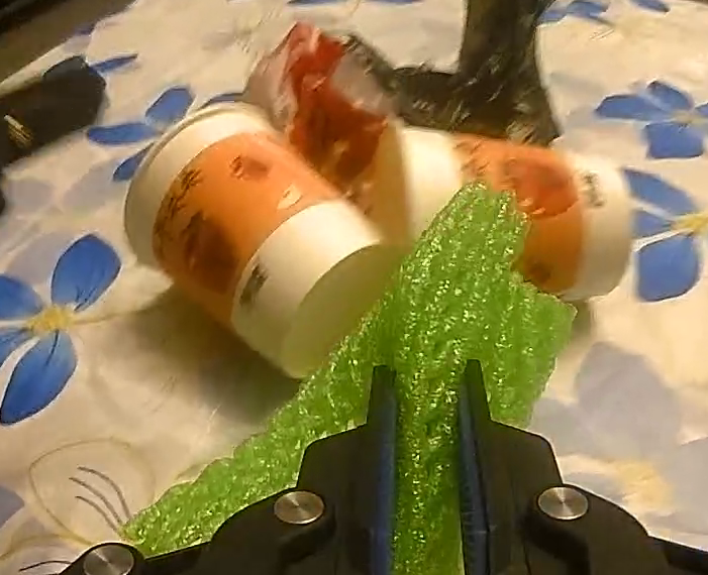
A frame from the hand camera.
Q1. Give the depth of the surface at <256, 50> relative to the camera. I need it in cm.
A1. 42.3 centimeters

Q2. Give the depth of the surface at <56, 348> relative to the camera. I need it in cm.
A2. 22.9 centimeters

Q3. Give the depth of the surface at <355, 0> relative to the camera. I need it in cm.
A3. 49.2 centimeters

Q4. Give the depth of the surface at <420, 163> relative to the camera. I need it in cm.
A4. 18.0 centimeters

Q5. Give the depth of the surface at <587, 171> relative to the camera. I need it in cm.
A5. 19.6 centimeters

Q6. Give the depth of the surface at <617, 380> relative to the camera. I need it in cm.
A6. 19.9 centimeters

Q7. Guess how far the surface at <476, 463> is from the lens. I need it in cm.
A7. 9.1 centimeters

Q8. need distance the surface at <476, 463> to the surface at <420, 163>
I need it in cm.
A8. 10.9 centimeters

